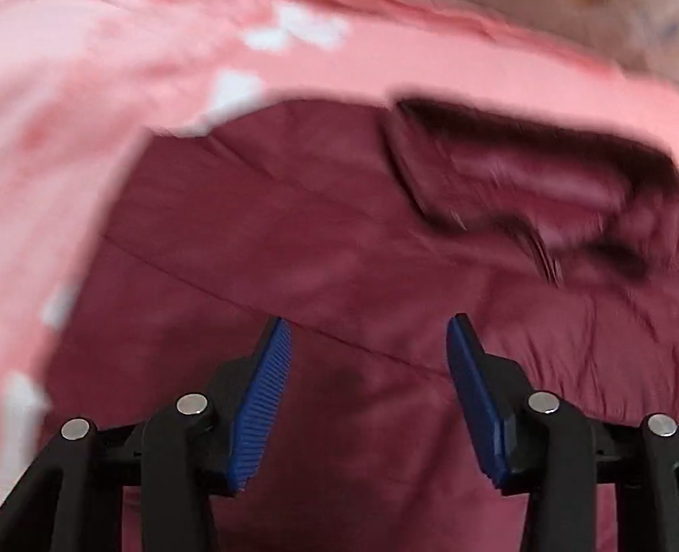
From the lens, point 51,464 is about 0.060 meters away.
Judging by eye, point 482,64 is 0.354 meters from the camera.
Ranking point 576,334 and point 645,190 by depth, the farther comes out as point 645,190.
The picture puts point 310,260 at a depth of 0.231 meters.
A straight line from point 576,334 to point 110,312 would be 0.264 meters long.
